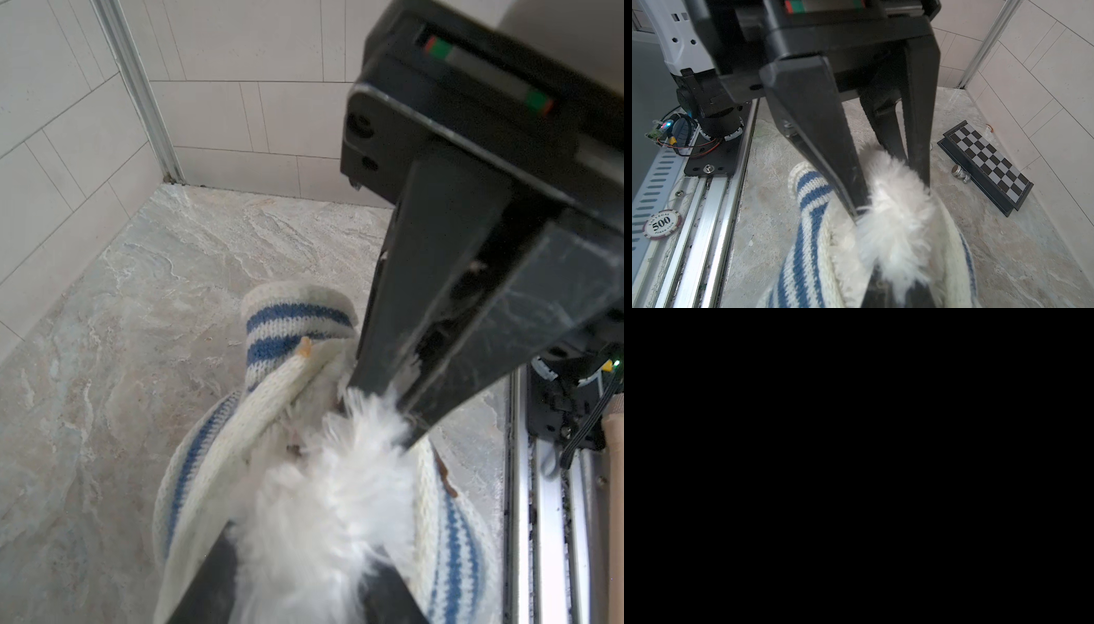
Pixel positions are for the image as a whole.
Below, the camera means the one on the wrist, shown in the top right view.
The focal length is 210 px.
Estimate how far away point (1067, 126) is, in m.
0.551
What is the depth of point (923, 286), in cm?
6.5
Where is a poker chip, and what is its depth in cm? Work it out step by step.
Position in the image: (663, 223)
Edges: (656, 214), (668, 235)
Span in pixels = √((668 − 656)² + (235 − 214)²) = 24 px
True span ≈ 3.7 cm
Distance = focal length × true span ÷ span in pixels = 210 × 3.7 ÷ 24 = 32.4 cm
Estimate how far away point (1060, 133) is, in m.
0.568
